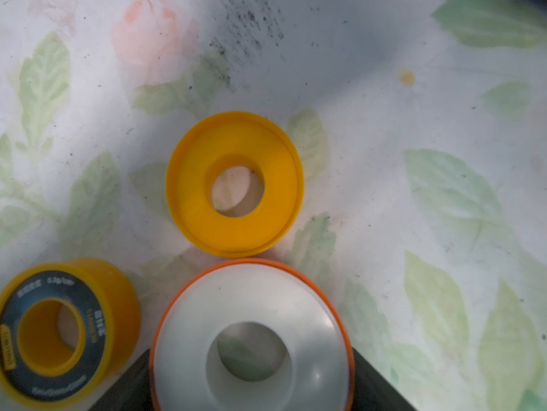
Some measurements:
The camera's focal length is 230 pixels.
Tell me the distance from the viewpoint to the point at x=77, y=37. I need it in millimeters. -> 112 mm
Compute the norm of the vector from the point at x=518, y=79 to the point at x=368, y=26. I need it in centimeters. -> 7.1 cm
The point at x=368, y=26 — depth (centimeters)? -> 12.2 cm
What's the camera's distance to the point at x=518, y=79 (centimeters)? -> 12.2 cm
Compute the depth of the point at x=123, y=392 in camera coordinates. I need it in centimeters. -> 6.2 cm
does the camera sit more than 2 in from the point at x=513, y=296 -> yes
